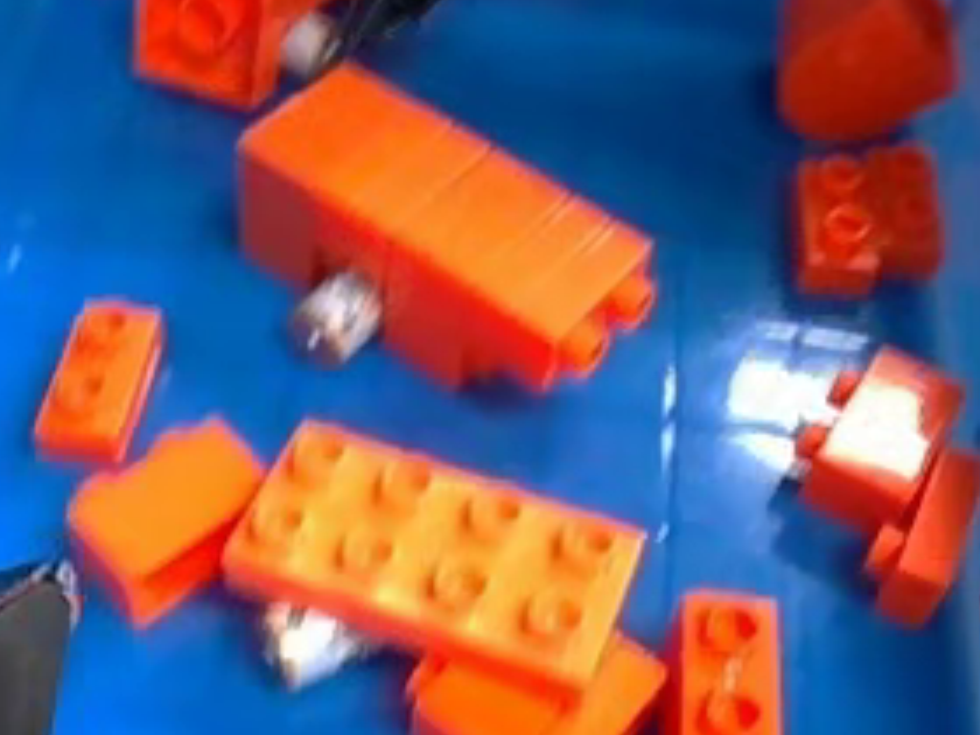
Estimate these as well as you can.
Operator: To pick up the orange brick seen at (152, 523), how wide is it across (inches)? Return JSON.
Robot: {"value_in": 0.9}
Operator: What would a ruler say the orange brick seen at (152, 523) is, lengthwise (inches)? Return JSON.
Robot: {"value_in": 1.2}
